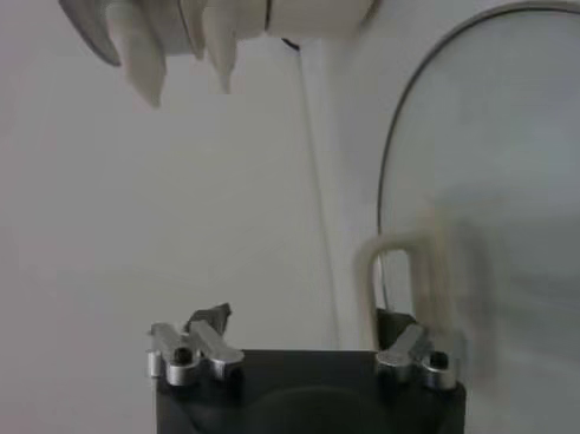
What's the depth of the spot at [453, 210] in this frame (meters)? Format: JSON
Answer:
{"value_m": 0.246}
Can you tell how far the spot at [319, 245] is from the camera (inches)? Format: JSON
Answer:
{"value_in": 23.4}
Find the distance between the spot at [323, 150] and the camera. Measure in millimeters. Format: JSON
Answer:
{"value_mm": 521}
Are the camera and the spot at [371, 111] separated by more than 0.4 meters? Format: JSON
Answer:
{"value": false}
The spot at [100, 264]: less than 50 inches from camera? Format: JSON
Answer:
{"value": true}
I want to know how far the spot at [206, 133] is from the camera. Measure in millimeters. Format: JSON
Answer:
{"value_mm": 579}
